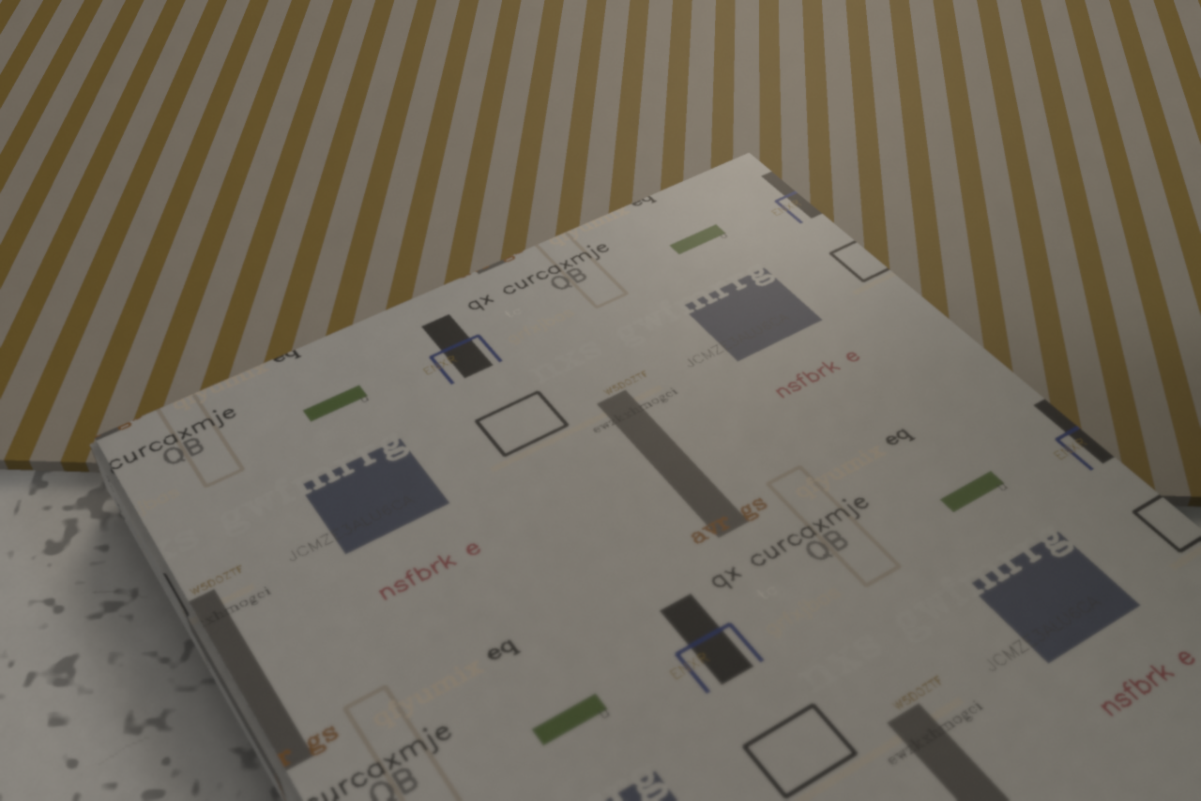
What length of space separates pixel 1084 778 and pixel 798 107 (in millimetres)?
151

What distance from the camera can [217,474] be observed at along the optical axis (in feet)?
0.724

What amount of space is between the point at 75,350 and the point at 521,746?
0.112 m

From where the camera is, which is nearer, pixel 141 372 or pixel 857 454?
pixel 857 454

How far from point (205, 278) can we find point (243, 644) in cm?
8.7

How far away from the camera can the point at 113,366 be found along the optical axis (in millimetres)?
252

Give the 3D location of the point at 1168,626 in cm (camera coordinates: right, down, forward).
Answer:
(7.2, 2.8, 19.8)

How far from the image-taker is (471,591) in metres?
0.205

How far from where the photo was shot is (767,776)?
0.185 metres

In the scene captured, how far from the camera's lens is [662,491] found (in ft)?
0.708

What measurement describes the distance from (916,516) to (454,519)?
6.2 centimetres

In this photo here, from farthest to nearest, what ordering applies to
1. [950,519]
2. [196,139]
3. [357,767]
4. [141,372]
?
[196,139], [141,372], [950,519], [357,767]

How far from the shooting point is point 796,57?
0.307m

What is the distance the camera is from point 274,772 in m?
0.190

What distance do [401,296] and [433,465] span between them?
0.163ft

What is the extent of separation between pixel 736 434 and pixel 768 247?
0.041 metres

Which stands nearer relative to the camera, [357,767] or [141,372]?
[357,767]

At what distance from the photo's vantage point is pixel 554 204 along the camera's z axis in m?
0.277

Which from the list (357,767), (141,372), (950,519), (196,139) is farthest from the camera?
(196,139)

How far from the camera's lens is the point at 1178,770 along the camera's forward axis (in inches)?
7.22

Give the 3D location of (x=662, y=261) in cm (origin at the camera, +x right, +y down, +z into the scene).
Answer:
(1.0, -2.2, 24.9)

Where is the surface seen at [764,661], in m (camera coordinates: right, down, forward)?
(0.020, 0.033, 0.196)
